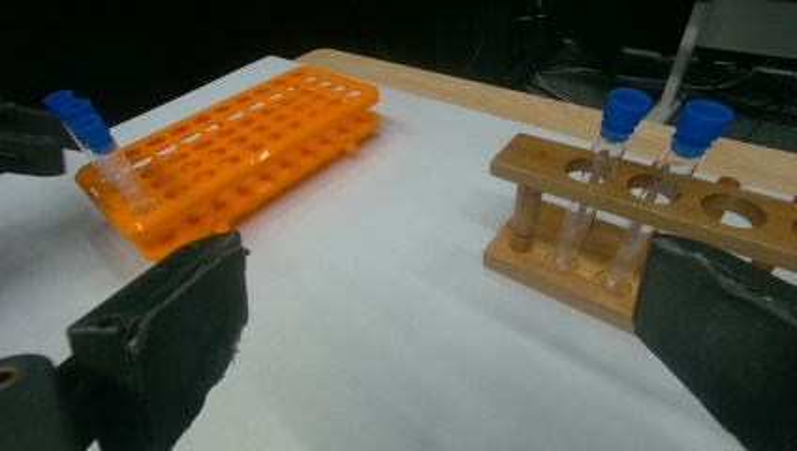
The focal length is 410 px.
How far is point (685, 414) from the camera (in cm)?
19.4
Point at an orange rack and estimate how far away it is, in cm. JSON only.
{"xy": [220, 162], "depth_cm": 31.8}
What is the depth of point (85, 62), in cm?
91.6
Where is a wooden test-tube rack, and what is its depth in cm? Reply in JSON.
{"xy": [534, 162], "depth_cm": 21.1}
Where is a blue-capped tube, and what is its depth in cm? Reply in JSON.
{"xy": [707, 117], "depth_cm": 15.4}
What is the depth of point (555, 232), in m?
0.268
